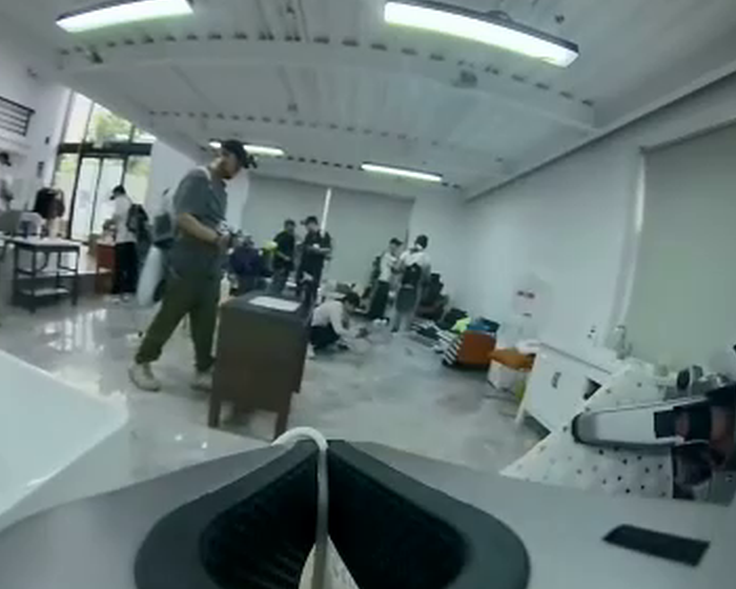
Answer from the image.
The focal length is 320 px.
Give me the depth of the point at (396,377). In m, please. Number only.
3.353
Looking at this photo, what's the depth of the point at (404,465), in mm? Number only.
90
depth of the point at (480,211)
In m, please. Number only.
5.005
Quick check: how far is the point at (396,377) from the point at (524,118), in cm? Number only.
311.3
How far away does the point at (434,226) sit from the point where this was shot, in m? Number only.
4.830
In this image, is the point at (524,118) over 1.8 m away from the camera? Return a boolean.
True
